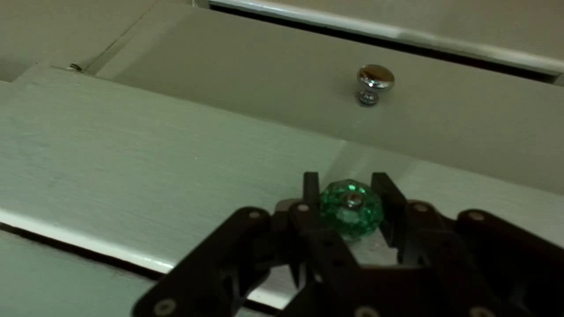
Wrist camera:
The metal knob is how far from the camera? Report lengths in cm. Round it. 26
